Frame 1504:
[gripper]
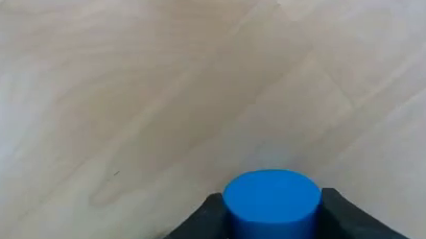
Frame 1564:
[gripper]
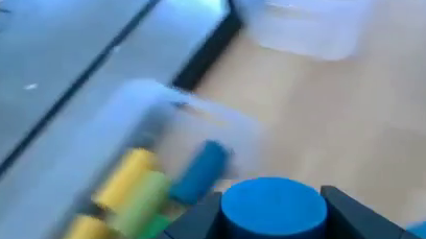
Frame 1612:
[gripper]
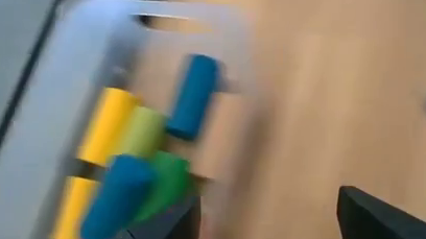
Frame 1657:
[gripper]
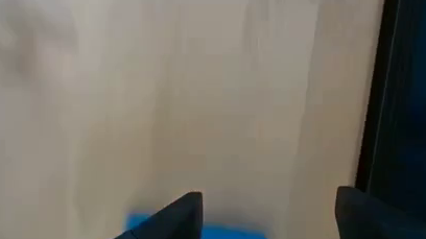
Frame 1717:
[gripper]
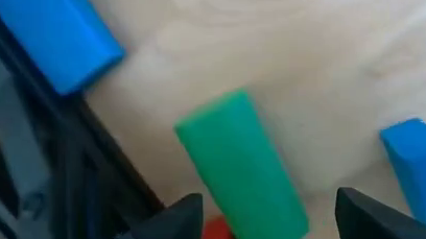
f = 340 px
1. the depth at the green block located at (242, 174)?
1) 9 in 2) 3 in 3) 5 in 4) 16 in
3) 5 in
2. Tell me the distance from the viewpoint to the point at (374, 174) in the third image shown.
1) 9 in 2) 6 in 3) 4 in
1) 9 in
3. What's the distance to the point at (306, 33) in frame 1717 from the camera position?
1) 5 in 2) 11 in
1) 5 in
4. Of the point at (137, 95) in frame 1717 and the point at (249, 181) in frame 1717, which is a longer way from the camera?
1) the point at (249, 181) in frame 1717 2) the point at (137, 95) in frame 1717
2) the point at (137, 95) in frame 1717
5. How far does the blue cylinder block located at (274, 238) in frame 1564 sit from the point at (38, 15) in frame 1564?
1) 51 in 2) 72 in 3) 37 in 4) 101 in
4) 101 in
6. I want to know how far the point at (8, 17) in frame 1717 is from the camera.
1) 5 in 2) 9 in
1) 5 in
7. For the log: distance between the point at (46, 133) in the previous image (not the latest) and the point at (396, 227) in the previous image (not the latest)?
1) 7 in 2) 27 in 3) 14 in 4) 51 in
1) 7 in
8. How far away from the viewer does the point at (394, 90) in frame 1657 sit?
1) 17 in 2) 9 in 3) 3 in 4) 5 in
2) 9 in
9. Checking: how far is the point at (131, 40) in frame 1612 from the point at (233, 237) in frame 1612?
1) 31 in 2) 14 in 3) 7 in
3) 7 in
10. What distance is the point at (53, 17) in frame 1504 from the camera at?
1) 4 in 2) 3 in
1) 4 in
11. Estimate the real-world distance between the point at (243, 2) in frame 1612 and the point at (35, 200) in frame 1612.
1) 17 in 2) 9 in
2) 9 in
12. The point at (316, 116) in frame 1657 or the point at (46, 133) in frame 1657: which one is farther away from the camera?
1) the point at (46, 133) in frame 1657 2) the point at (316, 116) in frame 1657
2) the point at (316, 116) in frame 1657
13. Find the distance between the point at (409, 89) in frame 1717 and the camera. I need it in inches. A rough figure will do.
5 in
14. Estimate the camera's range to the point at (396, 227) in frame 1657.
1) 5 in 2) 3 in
2) 3 in
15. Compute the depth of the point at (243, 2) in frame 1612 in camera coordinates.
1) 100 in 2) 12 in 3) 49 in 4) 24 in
2) 12 in
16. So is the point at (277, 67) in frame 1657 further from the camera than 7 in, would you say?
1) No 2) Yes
2) Yes
